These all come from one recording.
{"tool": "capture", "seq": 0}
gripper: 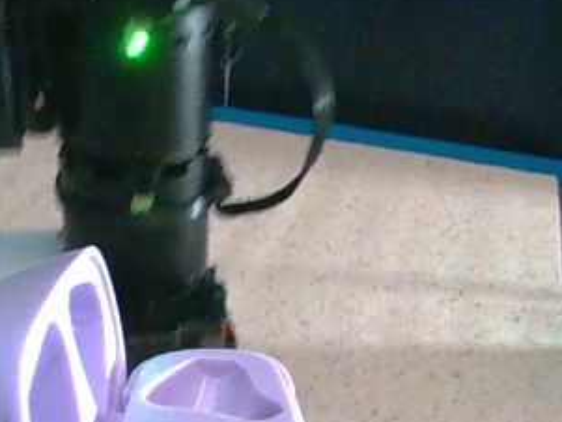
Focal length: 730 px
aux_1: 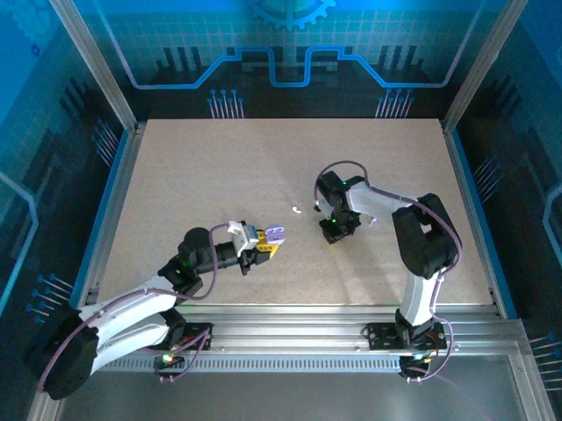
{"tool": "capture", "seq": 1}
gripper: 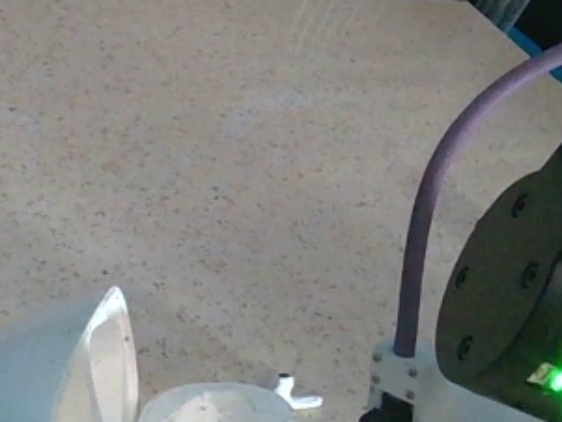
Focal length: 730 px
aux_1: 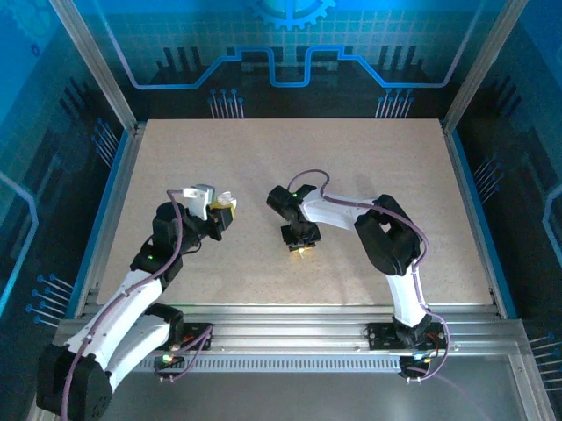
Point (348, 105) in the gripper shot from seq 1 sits 60.8 centimeters from the camera.
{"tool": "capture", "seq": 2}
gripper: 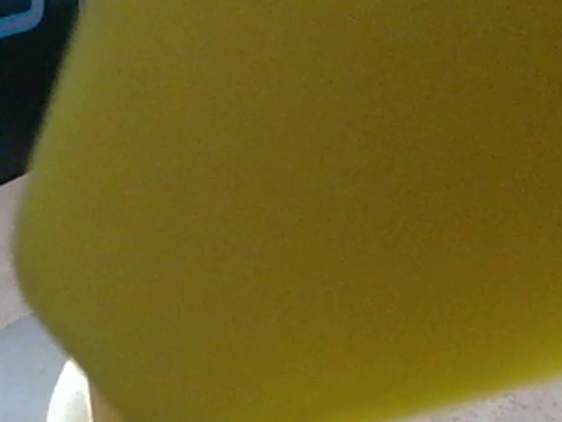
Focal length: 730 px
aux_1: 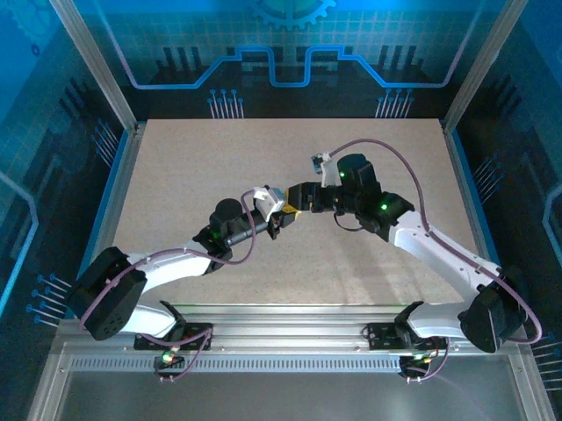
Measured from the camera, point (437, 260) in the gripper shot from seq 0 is 52.0 centimeters away.
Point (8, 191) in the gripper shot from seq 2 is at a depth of 70.5 centimeters.
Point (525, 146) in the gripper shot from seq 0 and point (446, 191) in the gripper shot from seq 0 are 14.0 centimeters apart.
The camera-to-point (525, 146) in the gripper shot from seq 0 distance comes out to 71.6 centimeters.
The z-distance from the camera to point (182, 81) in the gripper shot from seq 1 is 53.9 centimeters.
